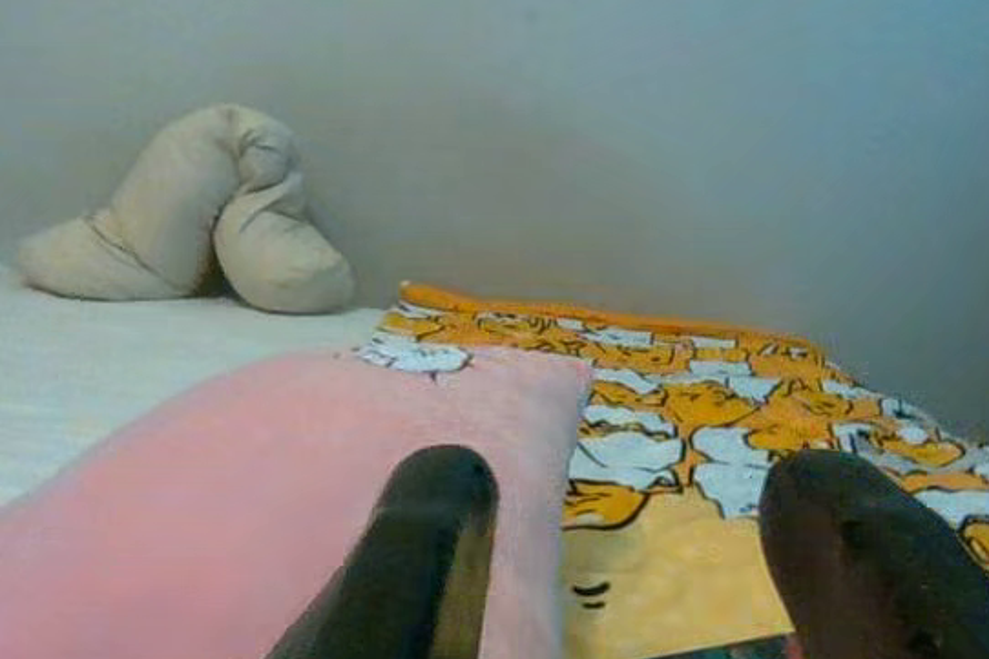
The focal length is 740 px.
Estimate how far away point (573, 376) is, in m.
0.48
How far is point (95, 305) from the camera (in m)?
1.05
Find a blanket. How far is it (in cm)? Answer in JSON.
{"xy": [696, 406], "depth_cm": 95.3}
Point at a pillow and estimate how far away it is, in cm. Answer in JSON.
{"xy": [157, 566], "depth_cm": 22.3}
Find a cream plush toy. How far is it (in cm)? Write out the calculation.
Location: (214, 181)
Endpoints: (184, 294), (197, 112)
Apparent span = √((197 − 184)² + (294 − 112)²) = 182 px
True span ≈ 27.7 cm
Distance from the camera = focal length × true span / apparent span = 740 × 27.7 / 182 = 112.6 cm
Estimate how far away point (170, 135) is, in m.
1.11
